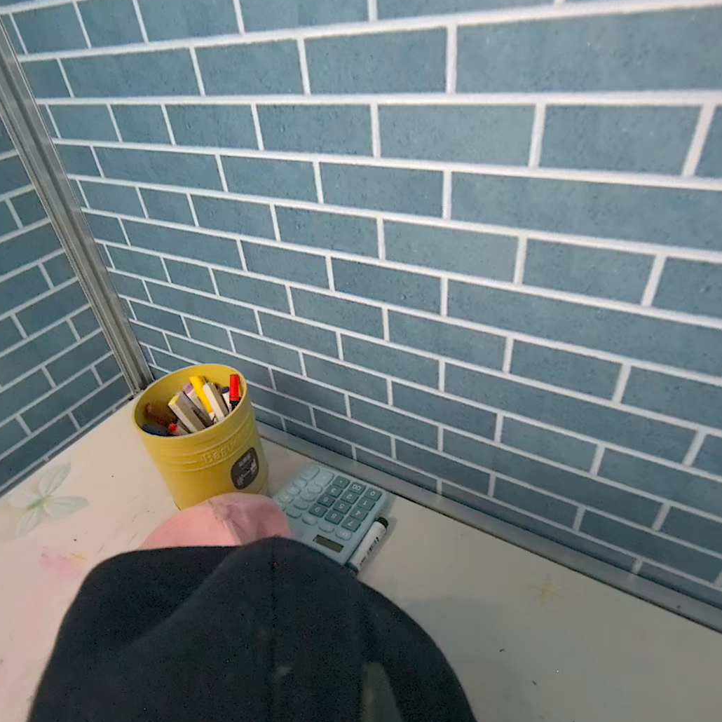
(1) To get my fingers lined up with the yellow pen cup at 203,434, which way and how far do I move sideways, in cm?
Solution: Roughly 14.0 cm to the left for the yellow pen cup at 203,434.
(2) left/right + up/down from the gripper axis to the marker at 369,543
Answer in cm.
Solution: The alignment correction needed for the marker at 369,543 in the end effector's frame is 2.2 cm to the right and 25.6 cm down.
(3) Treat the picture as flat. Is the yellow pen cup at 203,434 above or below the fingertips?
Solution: The yellow pen cup at 203,434 appears above the fingertips in the picture.
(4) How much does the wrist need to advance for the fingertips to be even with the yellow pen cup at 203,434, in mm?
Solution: 332 mm.
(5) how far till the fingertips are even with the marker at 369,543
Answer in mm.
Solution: Roughly 337 mm.
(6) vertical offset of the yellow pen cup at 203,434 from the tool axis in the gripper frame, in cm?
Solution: The up/down offset of the yellow pen cup at 203,434 from the tool axis, in the tool frame, is 13.0 cm down.
